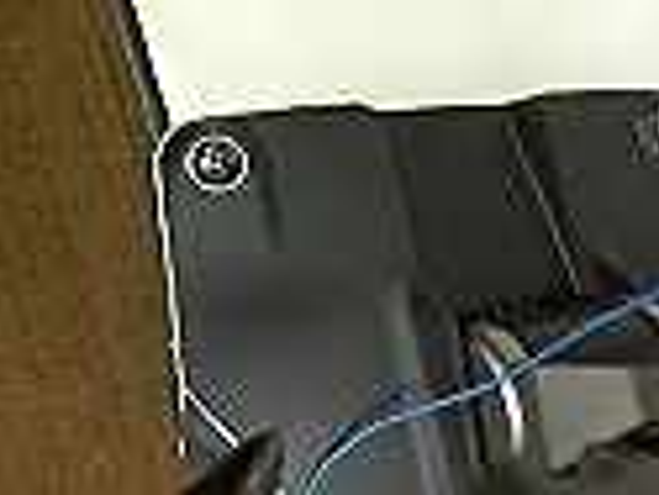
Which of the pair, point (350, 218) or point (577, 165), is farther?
point (577, 165)

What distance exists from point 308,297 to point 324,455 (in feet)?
0.42

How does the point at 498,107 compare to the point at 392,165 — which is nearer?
the point at 392,165

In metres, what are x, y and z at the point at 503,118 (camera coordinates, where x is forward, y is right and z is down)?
(0.558, 0.207, -0.153)

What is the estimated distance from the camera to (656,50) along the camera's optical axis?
0.93m

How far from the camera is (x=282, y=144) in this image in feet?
1.47

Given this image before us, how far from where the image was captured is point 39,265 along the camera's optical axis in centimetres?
66.0

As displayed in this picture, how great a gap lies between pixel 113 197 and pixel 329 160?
38.4cm

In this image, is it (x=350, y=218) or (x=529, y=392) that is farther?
(x=350, y=218)

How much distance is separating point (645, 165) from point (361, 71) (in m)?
0.46

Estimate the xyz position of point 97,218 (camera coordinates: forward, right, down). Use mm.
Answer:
(681, -321, -40)

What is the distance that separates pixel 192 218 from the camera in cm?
41.9

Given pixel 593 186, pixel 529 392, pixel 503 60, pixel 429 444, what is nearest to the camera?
pixel 529 392

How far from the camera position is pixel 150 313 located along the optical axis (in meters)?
0.68

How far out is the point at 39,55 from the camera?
2.290 feet

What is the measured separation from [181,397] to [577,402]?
0.29 meters

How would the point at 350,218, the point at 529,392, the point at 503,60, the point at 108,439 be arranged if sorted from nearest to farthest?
the point at 529,392, the point at 350,218, the point at 108,439, the point at 503,60

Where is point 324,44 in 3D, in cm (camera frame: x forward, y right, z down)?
(79.7, -0.8, -33.8)

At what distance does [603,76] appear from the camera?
915 mm

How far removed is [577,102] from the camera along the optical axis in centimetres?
53.9

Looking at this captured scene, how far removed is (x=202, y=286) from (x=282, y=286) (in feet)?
0.22

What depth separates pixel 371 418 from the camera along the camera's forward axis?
15.28 inches

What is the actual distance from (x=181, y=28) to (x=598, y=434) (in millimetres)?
744
